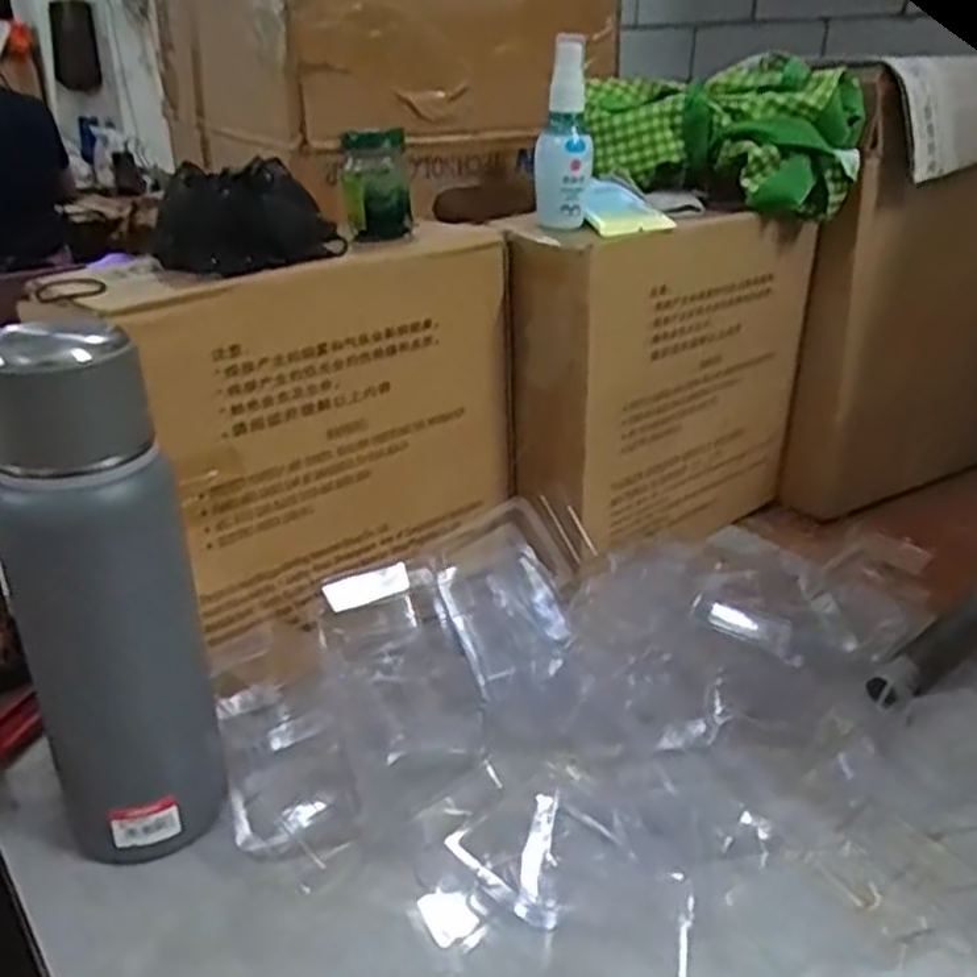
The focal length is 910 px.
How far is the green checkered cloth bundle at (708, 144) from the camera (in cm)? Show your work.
Edges: (585, 109), (859, 144)
True size ≈ 21.4 cm
Size in pixels = √((859 − 585)² + (144 − 109)²) = 276 px
Depth = focal length × true size / size in pixels = 910 × 21.4 / 276 = 70.6 cm
